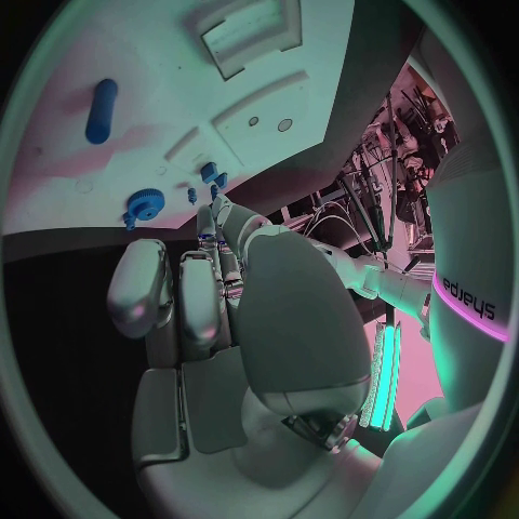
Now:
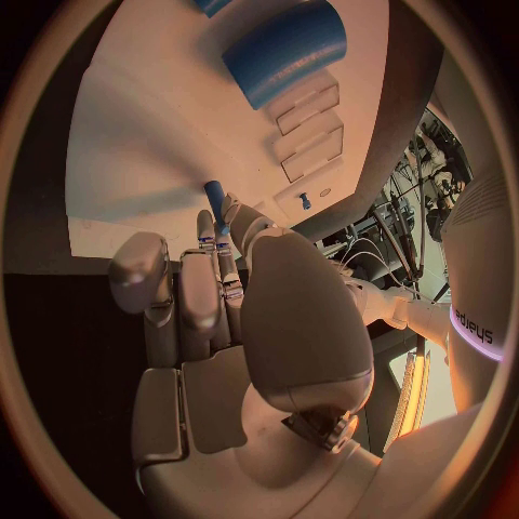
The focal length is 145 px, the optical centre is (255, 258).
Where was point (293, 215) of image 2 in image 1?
[246, 159]
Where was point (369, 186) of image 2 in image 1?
[339, 138]
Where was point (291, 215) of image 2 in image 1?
[243, 159]
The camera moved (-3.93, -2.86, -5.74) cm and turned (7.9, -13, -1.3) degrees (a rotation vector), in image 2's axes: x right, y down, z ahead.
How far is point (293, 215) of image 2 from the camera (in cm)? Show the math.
In image 1: (246, 159)
Lens distortion: too large to triangulate
Depth ≈ 28.2 cm
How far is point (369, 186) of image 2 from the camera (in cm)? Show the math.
In image 1: (339, 138)
Lens distortion: too large to triangulate
Depth ≈ 28.8 cm
